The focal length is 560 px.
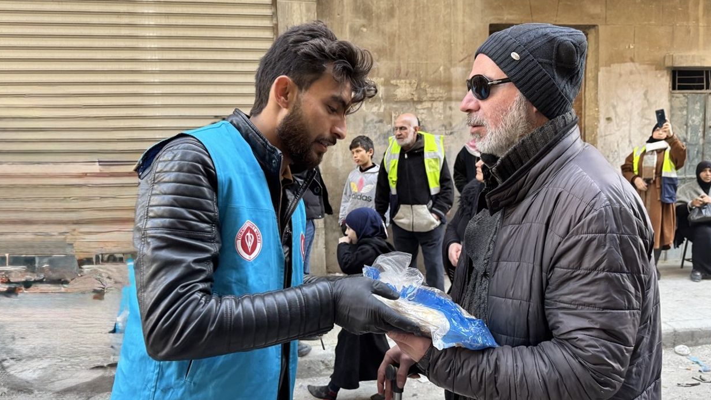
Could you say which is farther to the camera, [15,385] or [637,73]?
[637,73]

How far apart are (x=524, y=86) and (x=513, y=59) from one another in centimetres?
9

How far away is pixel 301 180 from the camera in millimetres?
1925

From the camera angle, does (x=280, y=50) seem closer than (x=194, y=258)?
No

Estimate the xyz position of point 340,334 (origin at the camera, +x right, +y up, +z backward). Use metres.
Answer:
(-0.11, -1.01, -4.16)

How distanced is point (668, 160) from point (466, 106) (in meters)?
6.72

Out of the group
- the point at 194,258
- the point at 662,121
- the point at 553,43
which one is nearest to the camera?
the point at 194,258

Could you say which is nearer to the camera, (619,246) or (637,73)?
(619,246)

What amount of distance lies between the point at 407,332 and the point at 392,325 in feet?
0.33

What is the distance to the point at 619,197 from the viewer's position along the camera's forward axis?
1.49m

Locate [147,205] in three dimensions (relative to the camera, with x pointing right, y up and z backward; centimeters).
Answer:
(-51, -1, -137)

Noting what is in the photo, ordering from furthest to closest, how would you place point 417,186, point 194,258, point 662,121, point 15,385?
point 662,121 > point 417,186 > point 15,385 > point 194,258

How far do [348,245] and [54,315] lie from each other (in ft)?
9.78

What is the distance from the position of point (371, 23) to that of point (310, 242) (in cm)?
308

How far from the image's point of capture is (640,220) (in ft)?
4.93

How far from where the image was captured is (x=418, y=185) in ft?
20.0

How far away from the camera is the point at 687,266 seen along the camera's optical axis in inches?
330

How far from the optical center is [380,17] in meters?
7.18

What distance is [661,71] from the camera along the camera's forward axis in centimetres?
812

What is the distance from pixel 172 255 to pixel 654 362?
4.58 ft

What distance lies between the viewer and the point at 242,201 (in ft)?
4.98

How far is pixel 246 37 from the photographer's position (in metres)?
6.62

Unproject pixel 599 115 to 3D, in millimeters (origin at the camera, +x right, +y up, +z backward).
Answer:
(3488, 1212, -8000)
